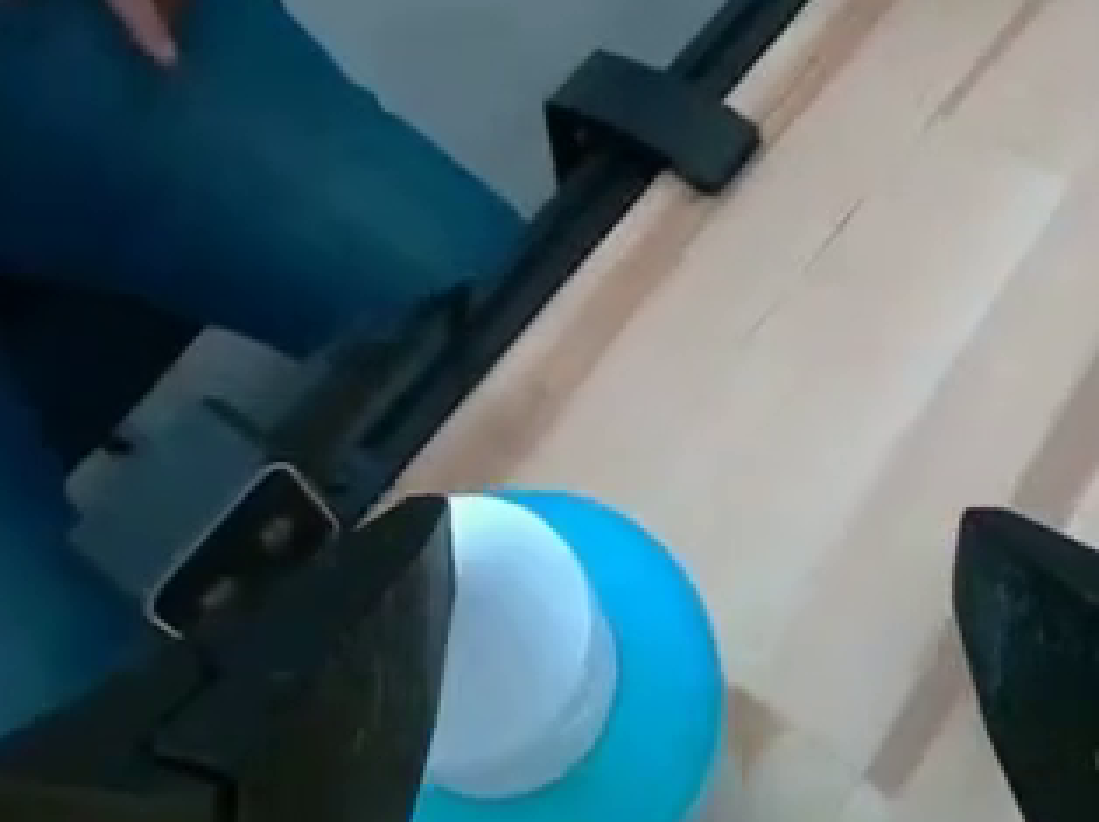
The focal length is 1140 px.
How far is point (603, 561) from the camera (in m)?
0.14
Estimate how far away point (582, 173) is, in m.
0.34
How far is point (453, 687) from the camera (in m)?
0.12
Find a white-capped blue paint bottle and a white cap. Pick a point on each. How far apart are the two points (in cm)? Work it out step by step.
White-capped blue paint bottle: at (575, 802), depth ≈ 13.1 cm
White cap: at (526, 687), depth ≈ 11.9 cm
Gap in the image plane ≈ 1.7 cm
Depth gap = 13.1 - 11.9 = 1.2 cm
Total distance = √(gap in the image plane² + depth gap²) = √(1.7² + 1.2²) = 2.1 cm
